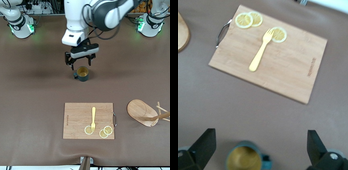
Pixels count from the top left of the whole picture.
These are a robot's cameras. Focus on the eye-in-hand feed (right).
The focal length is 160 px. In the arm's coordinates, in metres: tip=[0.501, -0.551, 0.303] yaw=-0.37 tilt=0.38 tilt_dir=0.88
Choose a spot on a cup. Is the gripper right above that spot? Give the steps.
Cup: at (244, 159)
Where the gripper would land: (255, 128)
Gap right in the image ≈ -0.030 m
Gap up in the image ≈ -0.081 m
Image right, in the arm's axes = (cos(yaw), sin(yaw)) = (cos(-0.37), sin(-0.37)) = (0.932, -0.362)
Image up, in the arm's axes = (-sin(yaw), cos(yaw)) = (0.362, 0.932)
Move = gap right × image right + gap up × image up = -0.030 × (0.932, -0.362) + (-0.081) × (0.362, 0.932) = (-0.057, -0.065) m
Goal = tip + move = (0.501, -0.551) + (-0.057, -0.065) = (0.444, -0.616) m
Distance to move = √((-0.057)² + (-0.065)²) = 0.086 m
Lined up (within 0.02 m)? 0.086 ≥ 0.02, so no
